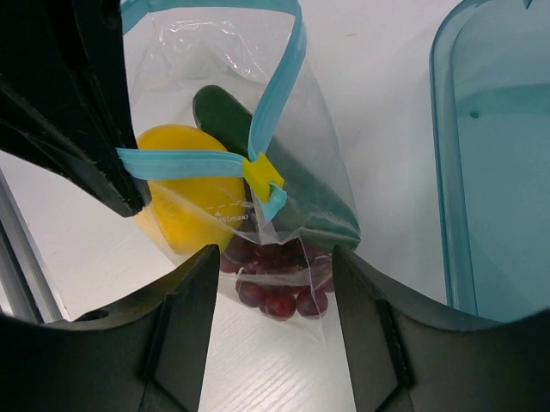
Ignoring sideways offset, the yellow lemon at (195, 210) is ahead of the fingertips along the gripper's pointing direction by 2.6 cm.
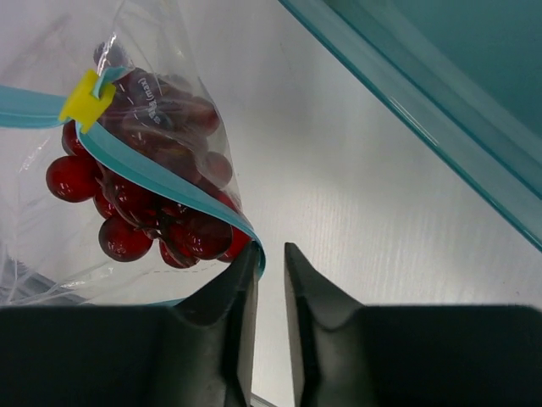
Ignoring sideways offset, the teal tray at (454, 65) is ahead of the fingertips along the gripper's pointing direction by 10.9 cm.
